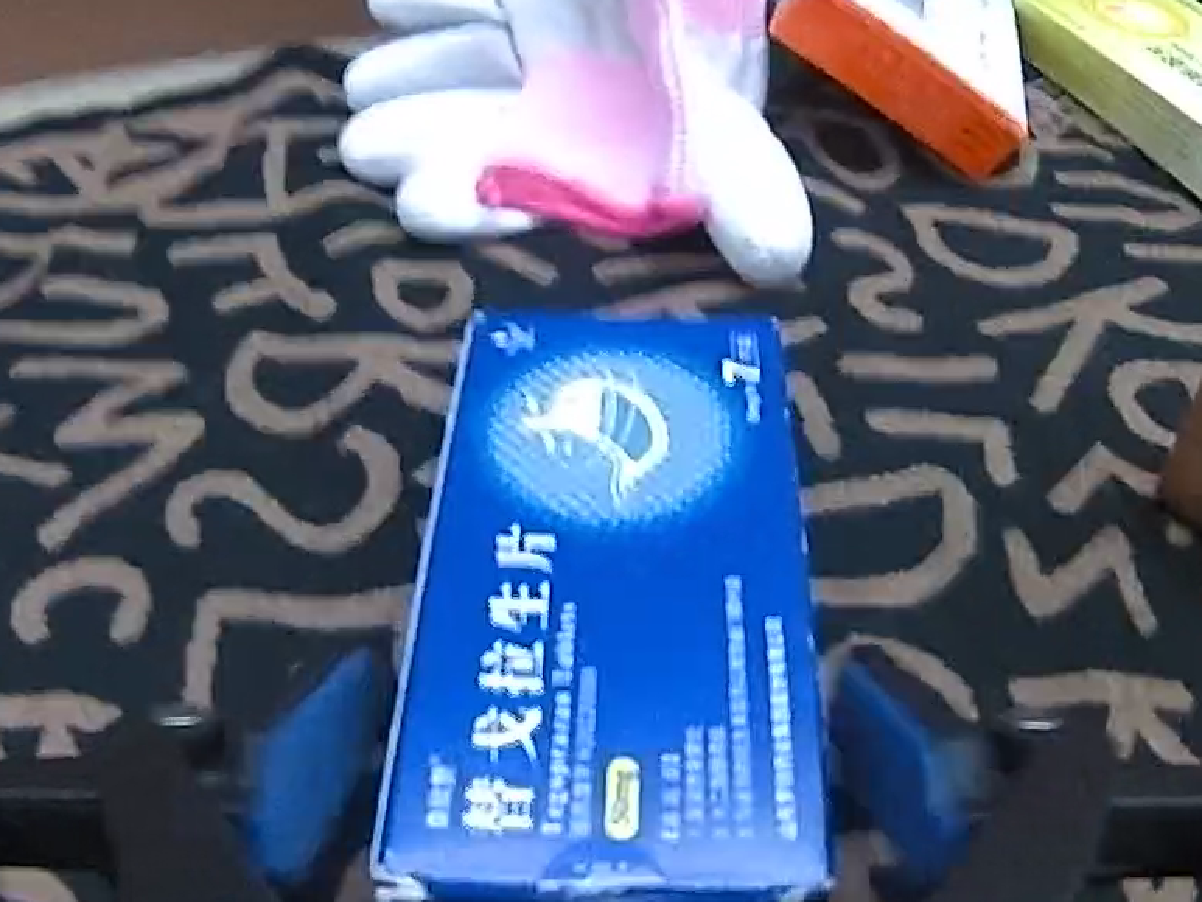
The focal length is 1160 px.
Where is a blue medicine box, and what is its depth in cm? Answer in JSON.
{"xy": [621, 604], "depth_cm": 14.6}
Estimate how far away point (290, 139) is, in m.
0.281
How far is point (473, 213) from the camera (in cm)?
25.2
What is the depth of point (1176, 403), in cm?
21.0
